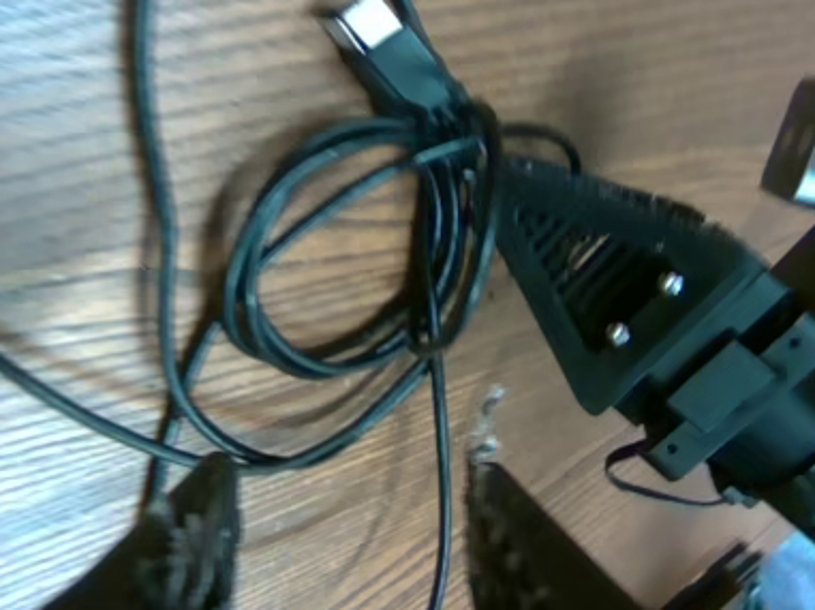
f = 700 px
Query: Distance and direction, both horizontal and vertical, from the gripper's aim to the silver connector seen at (366, 22) in metres? Use signs: + is right and down.
Result: [+0.002, -0.040]
Query: How far must I push the gripper forward so the fingertips line up with the silver connector seen at (366, 22) in metres?
Result: 0.148
